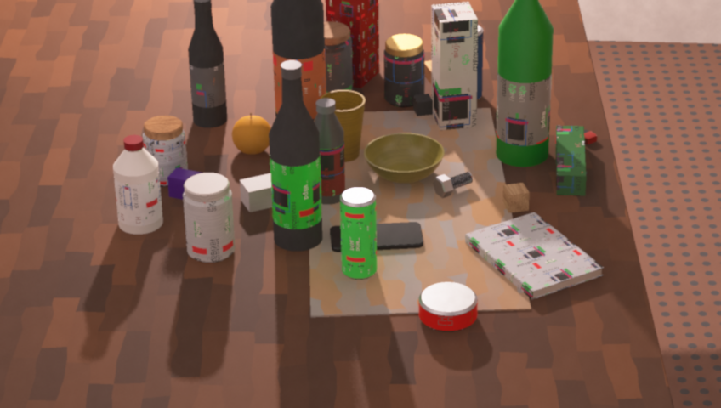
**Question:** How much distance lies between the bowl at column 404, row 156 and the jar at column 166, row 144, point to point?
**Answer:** 40 cm or so.

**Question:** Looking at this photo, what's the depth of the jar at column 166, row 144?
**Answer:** Looks like 299 cm.

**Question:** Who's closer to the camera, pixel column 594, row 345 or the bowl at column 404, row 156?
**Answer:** The nearer one is pixel column 594, row 345.

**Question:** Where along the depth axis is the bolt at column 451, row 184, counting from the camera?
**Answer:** Roughly 297 cm.

